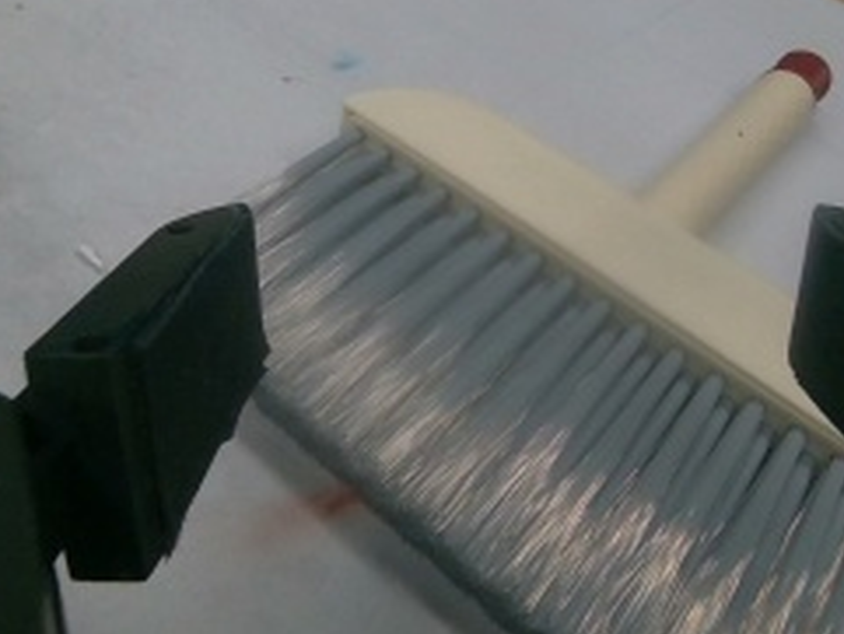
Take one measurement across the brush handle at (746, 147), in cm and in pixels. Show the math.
Actual size ≈ 2.2 cm
Opposite edges: (718, 117), (764, 165)
Size in pixels = √((764 − 718)² + (165 − 117)²) = 66 px
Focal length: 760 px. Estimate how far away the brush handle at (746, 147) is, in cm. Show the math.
Distance = focal length × actual size / size in pixels = 760 × 2.2 / 66 = 25.3 cm
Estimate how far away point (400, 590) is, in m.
0.14
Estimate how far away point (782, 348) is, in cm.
16.8
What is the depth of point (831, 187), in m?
0.26
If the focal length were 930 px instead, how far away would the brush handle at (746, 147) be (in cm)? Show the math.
Distance = focal length × actual size / size in pixels = 930 × 2.2 / 66 = 31.0 cm
